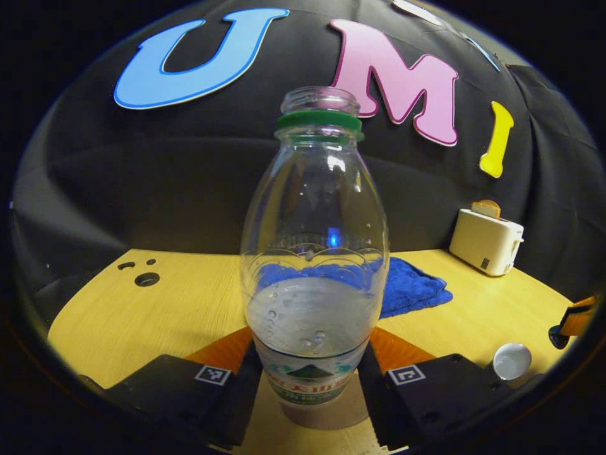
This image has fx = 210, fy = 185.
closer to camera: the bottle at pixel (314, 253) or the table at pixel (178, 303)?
bottle
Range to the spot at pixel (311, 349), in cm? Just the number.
6.9
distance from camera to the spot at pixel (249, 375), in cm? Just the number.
6.6
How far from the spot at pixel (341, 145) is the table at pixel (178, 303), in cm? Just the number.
33.5
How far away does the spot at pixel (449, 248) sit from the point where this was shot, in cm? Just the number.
54.7
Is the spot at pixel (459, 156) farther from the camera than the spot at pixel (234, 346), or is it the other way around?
spot at pixel (459, 156)
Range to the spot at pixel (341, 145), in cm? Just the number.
7.2
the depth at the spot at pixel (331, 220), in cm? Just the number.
6.7
